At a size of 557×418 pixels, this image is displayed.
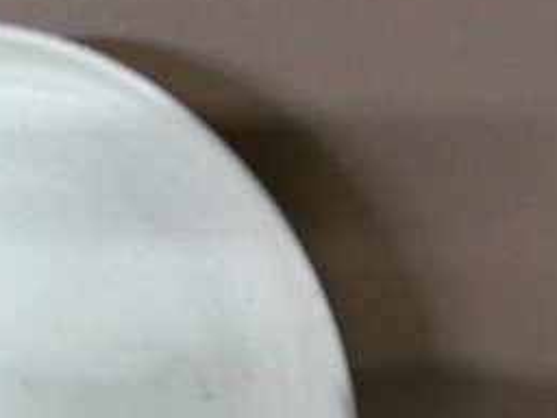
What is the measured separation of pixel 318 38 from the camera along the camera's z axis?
20.5 cm

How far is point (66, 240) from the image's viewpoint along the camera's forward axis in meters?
0.232

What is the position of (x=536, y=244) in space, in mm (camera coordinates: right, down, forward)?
(61, 9, 195)

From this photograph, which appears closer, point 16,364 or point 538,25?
point 538,25

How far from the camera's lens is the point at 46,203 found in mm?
232

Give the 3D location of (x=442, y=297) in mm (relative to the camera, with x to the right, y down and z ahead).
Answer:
(41, 22, 206)

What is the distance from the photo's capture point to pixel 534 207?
0.636 ft

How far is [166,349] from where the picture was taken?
228 mm

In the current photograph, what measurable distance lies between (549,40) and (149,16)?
10.1cm

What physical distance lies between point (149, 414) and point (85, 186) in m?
0.063

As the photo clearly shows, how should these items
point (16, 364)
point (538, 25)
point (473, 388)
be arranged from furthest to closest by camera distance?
point (16, 364)
point (473, 388)
point (538, 25)

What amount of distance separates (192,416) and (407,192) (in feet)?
0.271

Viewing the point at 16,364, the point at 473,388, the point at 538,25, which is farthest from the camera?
the point at 16,364

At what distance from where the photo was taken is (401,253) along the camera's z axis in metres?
0.207

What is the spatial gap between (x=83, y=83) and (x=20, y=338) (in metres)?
0.076

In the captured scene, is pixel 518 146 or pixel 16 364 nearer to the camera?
pixel 518 146

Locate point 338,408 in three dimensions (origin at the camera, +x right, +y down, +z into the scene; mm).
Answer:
(14, 45, 195)

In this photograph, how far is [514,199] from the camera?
7.68 inches

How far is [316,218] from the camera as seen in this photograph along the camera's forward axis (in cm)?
21.3

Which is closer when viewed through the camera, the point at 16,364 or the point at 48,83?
the point at 48,83

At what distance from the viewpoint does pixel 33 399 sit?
24.5cm

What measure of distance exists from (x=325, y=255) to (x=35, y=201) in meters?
0.079
